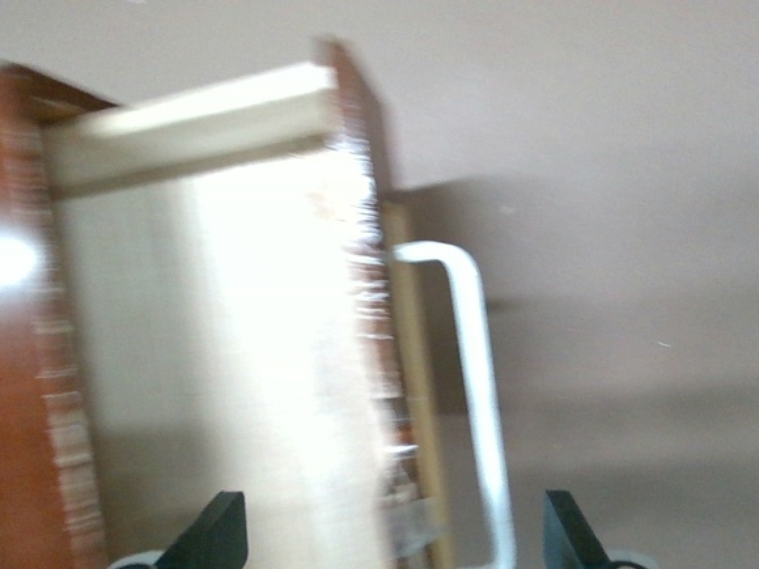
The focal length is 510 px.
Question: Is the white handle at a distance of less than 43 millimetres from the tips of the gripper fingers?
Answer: no

